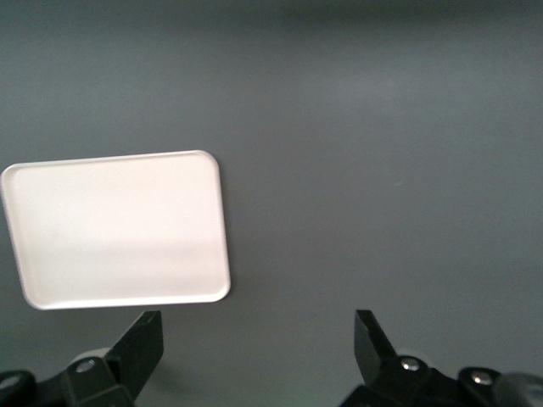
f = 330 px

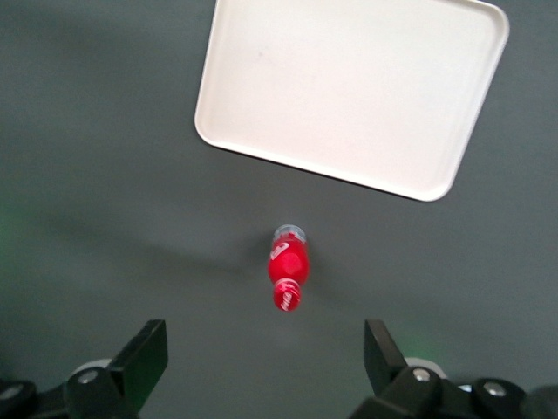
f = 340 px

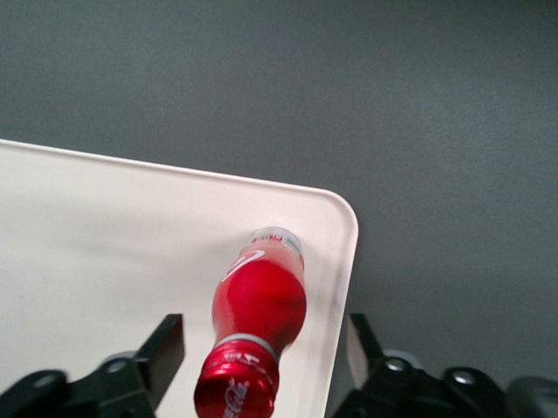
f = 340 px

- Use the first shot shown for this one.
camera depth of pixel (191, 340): 60.9 cm.
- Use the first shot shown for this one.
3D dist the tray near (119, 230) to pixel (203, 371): 31.0 cm.
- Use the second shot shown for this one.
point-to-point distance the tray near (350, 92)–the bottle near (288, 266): 25.8 cm.
